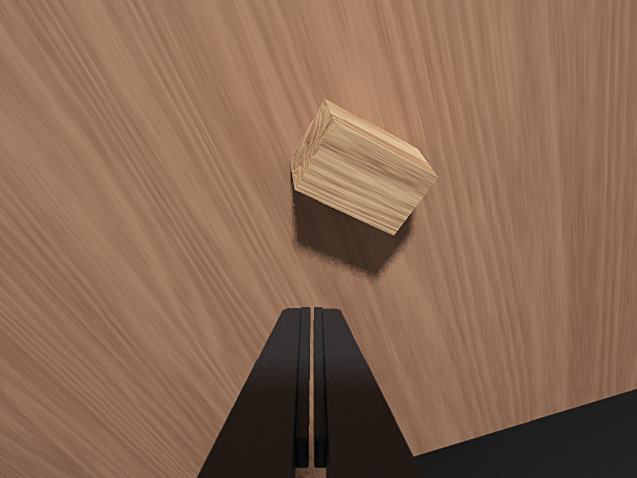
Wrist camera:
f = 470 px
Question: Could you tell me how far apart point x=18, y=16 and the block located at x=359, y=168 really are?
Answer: about 14.7cm

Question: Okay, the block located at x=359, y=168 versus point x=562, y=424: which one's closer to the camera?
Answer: the block located at x=359, y=168

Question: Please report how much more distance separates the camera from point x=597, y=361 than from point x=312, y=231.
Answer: about 9.6cm

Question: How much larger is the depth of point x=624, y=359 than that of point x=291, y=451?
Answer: about 29.4cm

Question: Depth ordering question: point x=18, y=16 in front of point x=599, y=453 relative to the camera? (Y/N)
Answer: Y

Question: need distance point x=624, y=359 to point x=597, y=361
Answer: about 2.2cm

